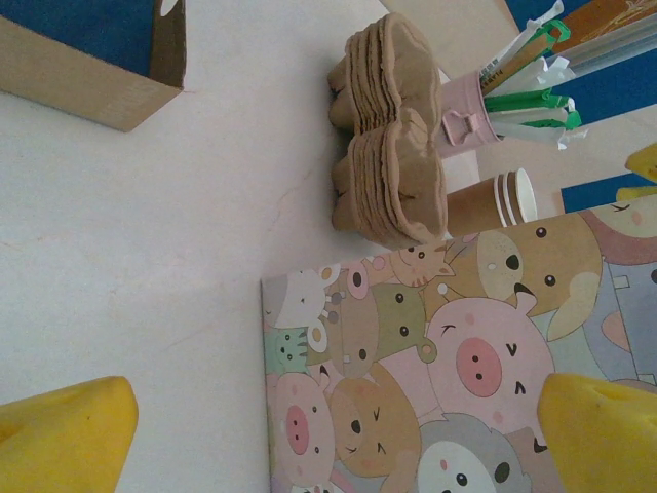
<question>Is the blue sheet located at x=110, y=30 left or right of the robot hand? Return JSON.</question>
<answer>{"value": "left"}</answer>
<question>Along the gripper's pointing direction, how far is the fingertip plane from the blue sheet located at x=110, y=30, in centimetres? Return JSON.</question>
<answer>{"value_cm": 18.2}</answer>
